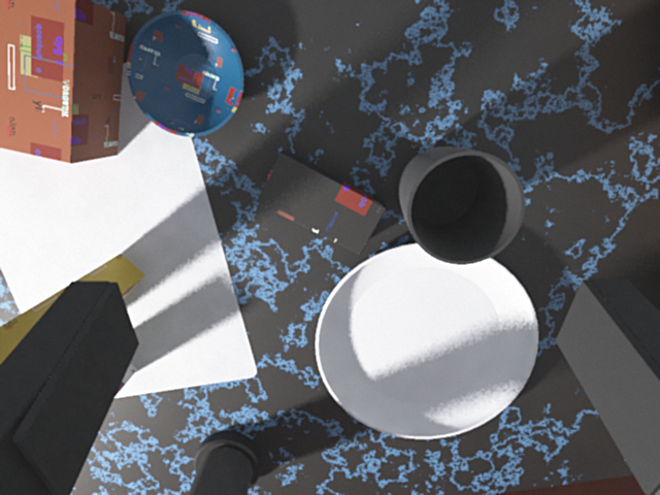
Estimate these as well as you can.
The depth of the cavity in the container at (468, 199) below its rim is 113 millimetres.
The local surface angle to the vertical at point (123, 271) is 0 deg.
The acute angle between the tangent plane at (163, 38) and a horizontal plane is 41 deg.
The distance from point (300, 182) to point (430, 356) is 270 millimetres.
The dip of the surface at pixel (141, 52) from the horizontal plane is 45 deg.
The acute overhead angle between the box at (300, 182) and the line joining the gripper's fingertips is 27 deg.
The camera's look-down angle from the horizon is 73 deg.
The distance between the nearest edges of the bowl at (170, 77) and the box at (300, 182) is 59 millimetres.
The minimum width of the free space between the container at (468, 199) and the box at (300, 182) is 15 millimetres.
